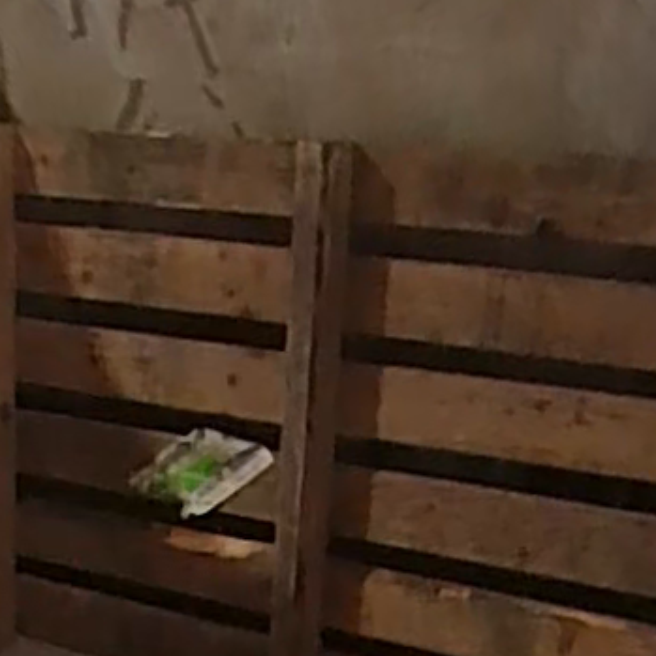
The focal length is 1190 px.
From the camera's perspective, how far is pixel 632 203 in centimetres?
125.8

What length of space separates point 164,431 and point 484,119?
532 mm

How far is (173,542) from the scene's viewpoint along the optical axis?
58.44 inches

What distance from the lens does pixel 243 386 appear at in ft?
4.71

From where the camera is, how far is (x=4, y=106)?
146.5 cm

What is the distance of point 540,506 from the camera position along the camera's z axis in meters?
1.33

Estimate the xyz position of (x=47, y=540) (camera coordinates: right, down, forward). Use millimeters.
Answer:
(-379, 286, 1561)

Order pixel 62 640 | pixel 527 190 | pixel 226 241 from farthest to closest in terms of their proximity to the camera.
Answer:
pixel 62 640 → pixel 226 241 → pixel 527 190

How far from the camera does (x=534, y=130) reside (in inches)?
57.00

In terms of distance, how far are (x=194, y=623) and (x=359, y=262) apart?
0.52 m

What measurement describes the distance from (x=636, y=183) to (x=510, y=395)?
0.25 metres

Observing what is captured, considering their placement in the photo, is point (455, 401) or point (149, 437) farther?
point (149, 437)

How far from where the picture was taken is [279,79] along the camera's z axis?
1359 millimetres

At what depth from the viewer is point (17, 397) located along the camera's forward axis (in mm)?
1571

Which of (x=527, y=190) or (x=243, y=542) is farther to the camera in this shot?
(x=243, y=542)

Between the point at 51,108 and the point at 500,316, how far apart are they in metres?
0.60

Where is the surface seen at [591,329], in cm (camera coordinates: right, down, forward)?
(27.1, 0.5, 128.2)

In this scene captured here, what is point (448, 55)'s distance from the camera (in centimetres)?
138.5

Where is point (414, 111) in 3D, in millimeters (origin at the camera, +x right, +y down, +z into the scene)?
(98, -251, 1460)

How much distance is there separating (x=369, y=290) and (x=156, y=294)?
281 millimetres

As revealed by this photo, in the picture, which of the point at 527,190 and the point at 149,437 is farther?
the point at 149,437

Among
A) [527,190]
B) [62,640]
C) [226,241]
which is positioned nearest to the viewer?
[527,190]

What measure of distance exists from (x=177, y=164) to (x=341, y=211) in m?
0.21
